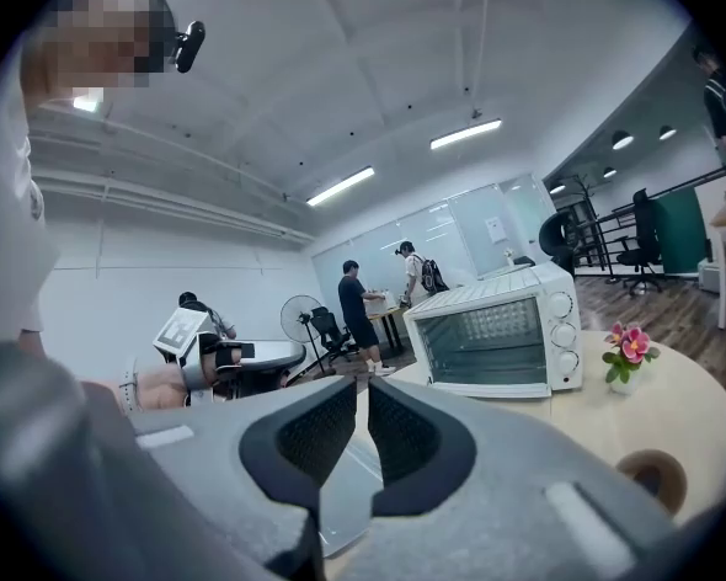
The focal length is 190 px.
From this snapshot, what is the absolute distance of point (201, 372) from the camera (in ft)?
0.481

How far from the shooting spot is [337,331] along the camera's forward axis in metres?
3.512

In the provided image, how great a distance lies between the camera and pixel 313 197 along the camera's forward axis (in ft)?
9.378

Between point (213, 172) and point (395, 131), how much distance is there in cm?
302.4

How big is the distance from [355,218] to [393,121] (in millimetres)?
2100

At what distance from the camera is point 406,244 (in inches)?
103.82

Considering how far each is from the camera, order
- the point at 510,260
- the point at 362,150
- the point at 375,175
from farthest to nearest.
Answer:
the point at 375,175 > the point at 362,150 > the point at 510,260

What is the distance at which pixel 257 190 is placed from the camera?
111.78 inches

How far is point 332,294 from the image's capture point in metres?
4.321

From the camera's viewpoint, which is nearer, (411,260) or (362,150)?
(411,260)

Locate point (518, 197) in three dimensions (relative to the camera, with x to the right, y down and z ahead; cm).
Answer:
(310.4, -184.4, 281.3)

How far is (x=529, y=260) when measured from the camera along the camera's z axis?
8.200 feet

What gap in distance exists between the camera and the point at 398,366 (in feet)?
8.064

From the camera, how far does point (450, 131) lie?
263.2 cm

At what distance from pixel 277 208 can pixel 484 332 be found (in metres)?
4.257

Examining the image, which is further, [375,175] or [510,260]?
[375,175]

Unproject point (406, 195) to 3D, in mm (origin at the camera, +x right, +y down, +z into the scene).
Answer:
(915, -2005, 3588)

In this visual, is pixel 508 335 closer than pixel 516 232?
Yes

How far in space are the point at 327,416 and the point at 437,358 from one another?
0.564 meters

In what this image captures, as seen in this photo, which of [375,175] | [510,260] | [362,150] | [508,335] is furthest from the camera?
[375,175]

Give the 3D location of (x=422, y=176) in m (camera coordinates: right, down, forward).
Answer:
(1.247, -2.385, 3.424)

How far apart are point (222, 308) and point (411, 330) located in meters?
2.888

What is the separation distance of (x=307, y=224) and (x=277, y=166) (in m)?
1.722
